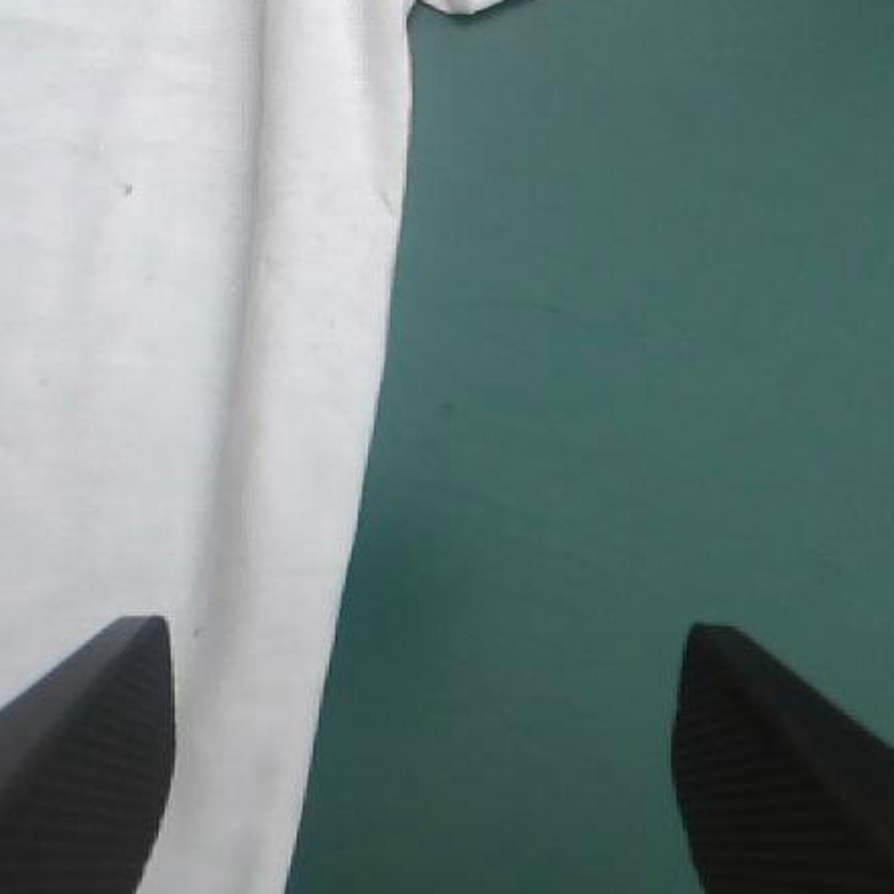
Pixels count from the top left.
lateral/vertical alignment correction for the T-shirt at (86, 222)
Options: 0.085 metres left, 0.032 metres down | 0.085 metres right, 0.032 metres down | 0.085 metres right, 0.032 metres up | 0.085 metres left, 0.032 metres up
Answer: 0.085 metres left, 0.032 metres up
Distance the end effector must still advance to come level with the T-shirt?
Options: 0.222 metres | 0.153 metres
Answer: 0.153 metres
